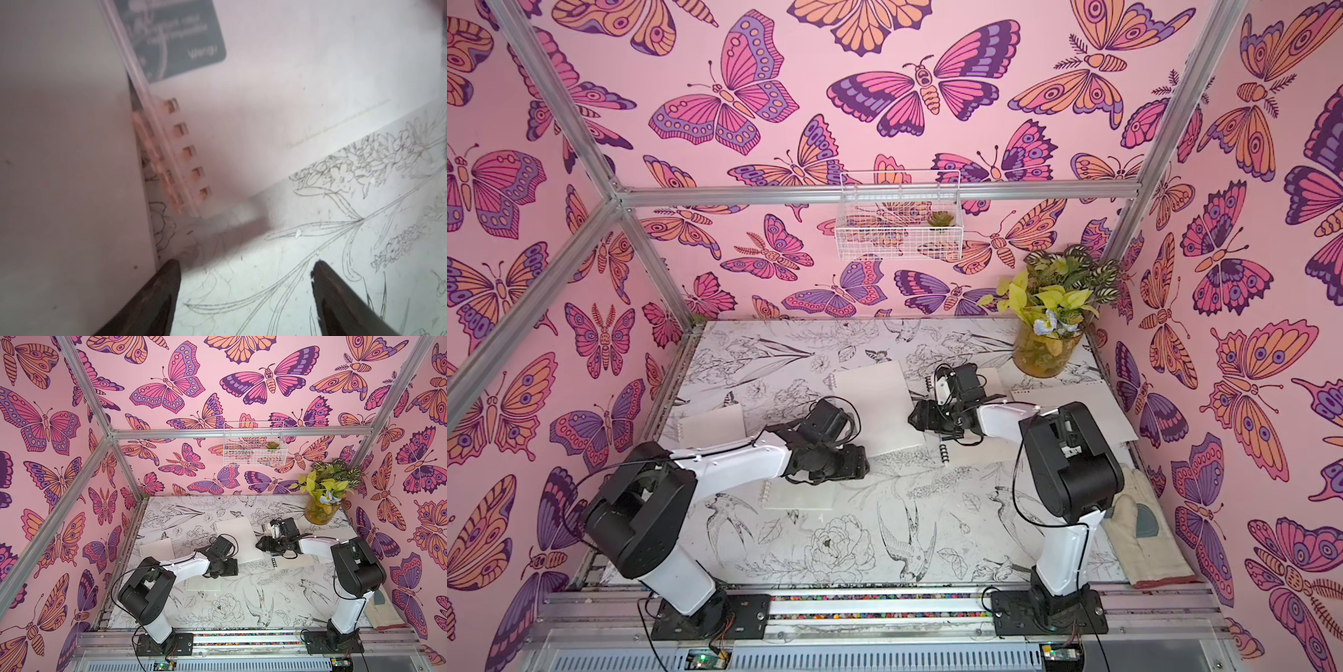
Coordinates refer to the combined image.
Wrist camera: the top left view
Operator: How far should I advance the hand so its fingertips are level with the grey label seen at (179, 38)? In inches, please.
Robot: 1.0
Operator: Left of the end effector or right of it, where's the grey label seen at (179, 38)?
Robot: left
